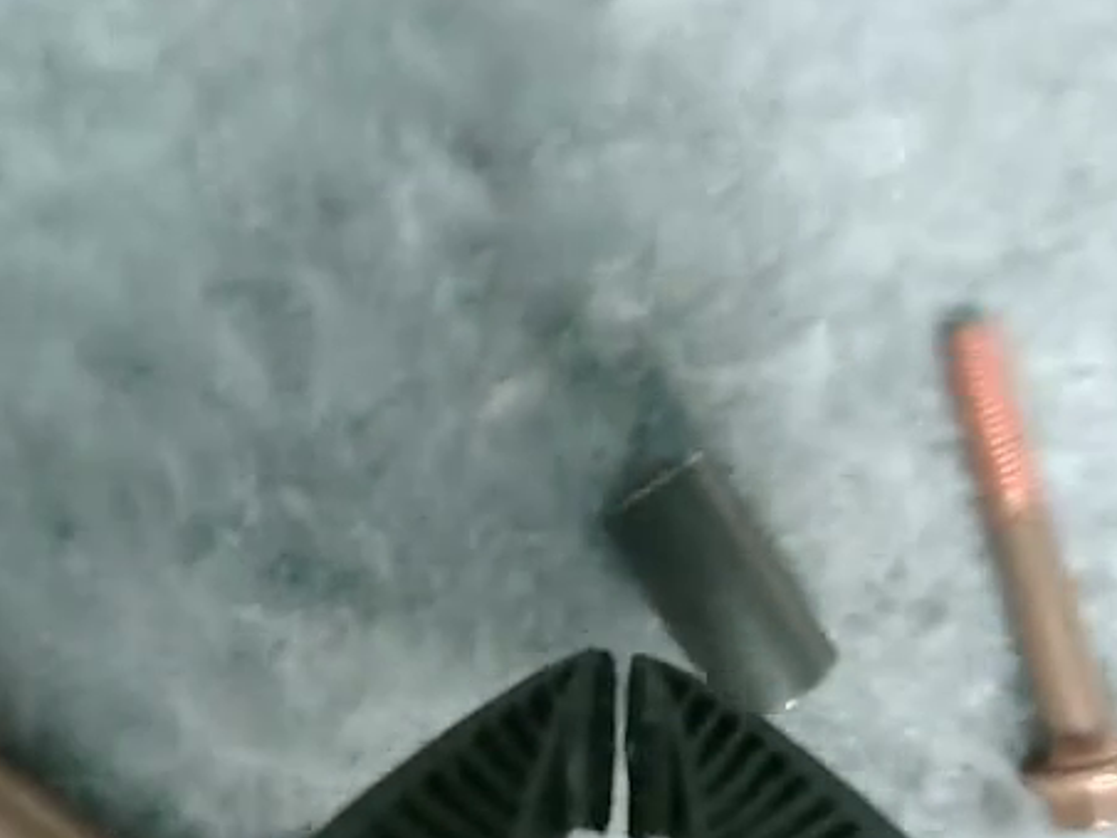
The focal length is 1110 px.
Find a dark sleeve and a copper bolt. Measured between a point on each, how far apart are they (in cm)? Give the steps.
Dark sleeve: pixel (722, 582), depth ≈ 14.4 cm
Copper bolt: pixel (1044, 587), depth ≈ 16.0 cm
Difference across the image ≈ 4.7 cm
Depth difference = 16.0 - 14.4 = 1.6 cm
Total distance = √(difference across the image² + depth difference²) = √(4.7² + 1.6²) = 5.0 cm
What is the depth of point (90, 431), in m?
0.134
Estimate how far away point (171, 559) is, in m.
0.135
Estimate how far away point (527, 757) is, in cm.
11.0
